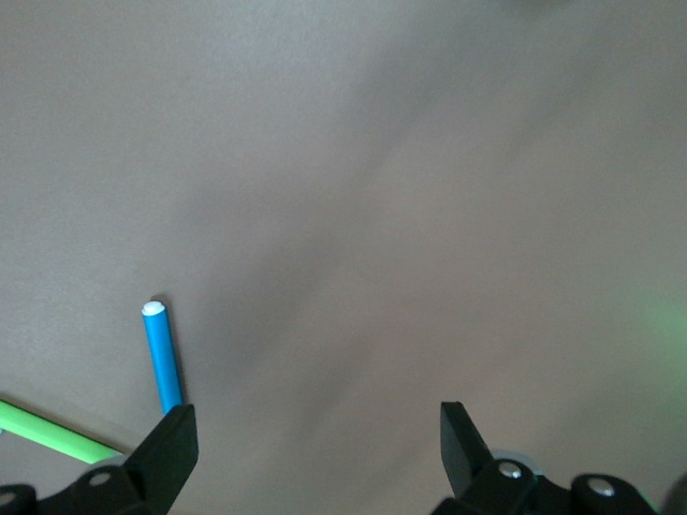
gripper line-up move for the blue marker at pixel (156, 321) = Left 12.3 cm, up 0.0 cm.
fingertip plane to the blue marker at pixel (156, 321) = 13.3 cm.
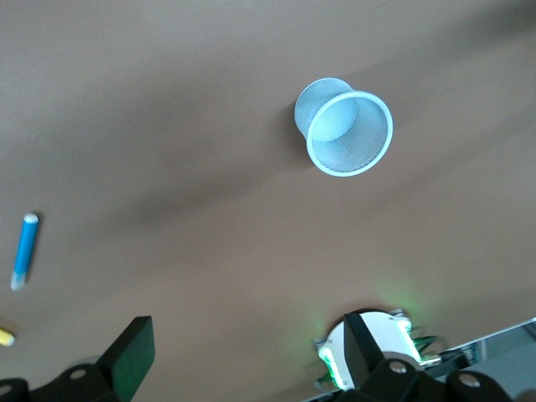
gripper line-up move for the blue marker at pixel (30, 224) = Left 30.0 cm, up 0.1 cm.
fingertip plane to the blue marker at pixel (30, 224) = 26.1 cm.
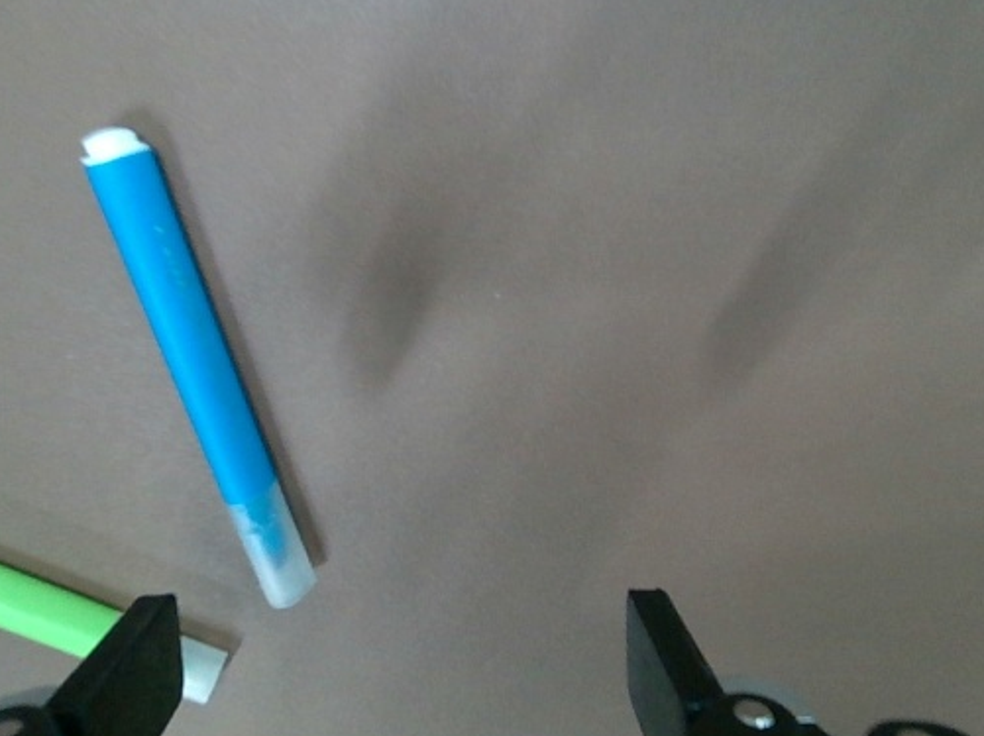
gripper line-up move for the blue marker at pixel (124, 173) = Left 6.3 cm, up 9.3 cm.
fingertip plane to the blue marker at pixel (124, 173) = 1.7 cm.
